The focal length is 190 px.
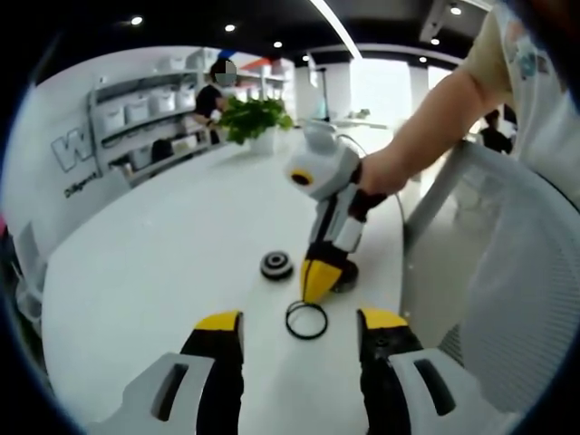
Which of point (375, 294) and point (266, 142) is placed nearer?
point (375, 294)

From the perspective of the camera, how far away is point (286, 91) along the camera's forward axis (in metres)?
3.923

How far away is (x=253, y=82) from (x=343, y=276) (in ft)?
13.019

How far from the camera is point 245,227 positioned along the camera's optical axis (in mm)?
353

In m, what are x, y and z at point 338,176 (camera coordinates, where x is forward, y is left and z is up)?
(0.192, -0.044, 0.048)

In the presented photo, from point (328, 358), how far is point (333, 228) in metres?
0.132

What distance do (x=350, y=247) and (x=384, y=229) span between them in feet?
0.520

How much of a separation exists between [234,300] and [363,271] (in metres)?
0.171

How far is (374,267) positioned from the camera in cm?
24.2

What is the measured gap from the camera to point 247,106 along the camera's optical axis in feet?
2.434

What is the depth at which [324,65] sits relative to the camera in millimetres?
4041

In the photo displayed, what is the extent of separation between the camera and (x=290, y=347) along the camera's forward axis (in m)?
0.163

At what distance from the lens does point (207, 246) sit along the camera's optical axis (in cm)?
30.9

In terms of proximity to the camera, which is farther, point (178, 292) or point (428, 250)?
point (428, 250)

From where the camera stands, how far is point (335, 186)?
206 millimetres

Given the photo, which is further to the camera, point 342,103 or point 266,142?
point 342,103

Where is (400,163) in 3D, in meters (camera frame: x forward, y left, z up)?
(0.202, -0.126, 0.072)
